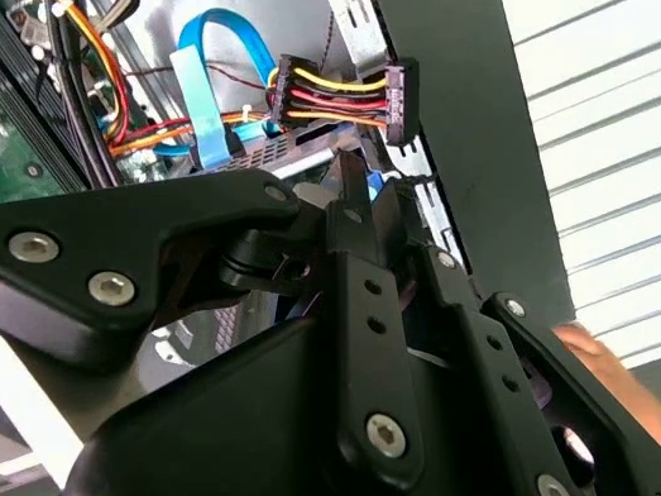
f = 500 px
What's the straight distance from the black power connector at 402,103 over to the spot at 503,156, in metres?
0.048m.

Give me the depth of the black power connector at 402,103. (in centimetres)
14.6cm.

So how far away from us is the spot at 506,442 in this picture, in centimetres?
7.3cm.

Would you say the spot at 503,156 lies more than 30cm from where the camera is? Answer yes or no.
No.

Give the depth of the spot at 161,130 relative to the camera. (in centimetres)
26.4cm.

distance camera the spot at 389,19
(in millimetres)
148mm.

